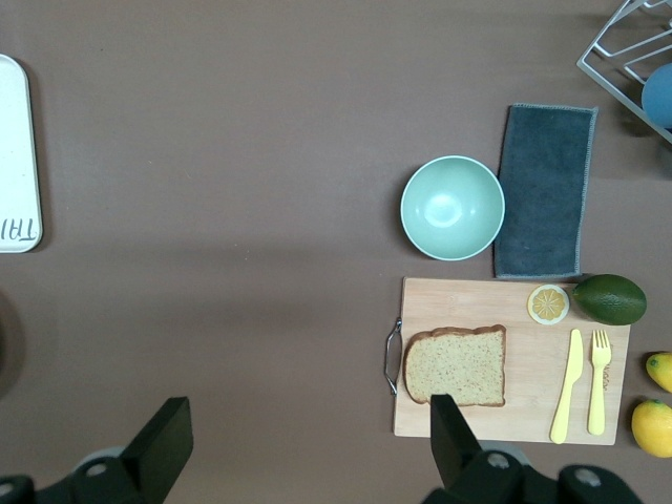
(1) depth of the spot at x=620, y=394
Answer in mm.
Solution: 590
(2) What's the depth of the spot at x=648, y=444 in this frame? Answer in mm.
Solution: 568
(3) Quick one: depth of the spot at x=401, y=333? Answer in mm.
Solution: 580
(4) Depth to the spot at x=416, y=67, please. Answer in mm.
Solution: 546
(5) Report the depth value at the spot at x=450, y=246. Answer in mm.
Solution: 548
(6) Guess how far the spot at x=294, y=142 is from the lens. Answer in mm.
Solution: 558
